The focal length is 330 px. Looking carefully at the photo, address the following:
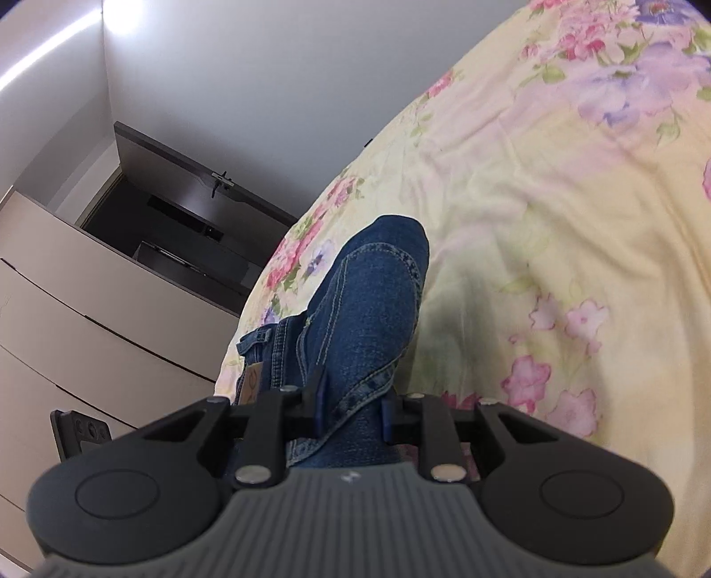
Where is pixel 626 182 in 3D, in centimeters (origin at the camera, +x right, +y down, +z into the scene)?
(17.2, -7.3, 14.5)

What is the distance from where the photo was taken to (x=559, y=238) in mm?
190

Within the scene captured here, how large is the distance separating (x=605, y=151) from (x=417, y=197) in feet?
0.765

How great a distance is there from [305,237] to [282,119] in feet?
5.021

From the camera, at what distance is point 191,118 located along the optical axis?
1.971 meters

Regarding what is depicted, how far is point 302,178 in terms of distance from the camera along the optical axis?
90.81 inches

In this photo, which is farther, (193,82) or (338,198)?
(193,82)

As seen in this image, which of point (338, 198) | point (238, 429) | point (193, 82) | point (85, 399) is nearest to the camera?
point (238, 429)

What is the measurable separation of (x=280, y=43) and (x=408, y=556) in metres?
1.968

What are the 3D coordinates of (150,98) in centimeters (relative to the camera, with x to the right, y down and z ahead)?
(-151.9, -150.8, 183.8)

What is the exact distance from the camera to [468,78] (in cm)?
39.0

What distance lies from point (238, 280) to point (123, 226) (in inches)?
72.09

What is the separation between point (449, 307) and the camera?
25.8cm

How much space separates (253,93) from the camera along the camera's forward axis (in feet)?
5.597

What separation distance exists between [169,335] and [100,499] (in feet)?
6.470

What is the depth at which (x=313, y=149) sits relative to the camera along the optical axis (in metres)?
2.036

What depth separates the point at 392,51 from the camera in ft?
4.278

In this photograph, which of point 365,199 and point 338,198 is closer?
point 365,199

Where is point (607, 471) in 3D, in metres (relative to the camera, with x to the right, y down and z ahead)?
(0.053, 0.036, 0.047)

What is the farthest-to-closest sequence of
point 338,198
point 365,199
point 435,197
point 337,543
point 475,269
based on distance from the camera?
1. point 338,198
2. point 365,199
3. point 435,197
4. point 475,269
5. point 337,543

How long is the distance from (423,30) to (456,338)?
5.210 feet

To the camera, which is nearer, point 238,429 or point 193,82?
point 238,429

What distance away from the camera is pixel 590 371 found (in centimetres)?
14.0
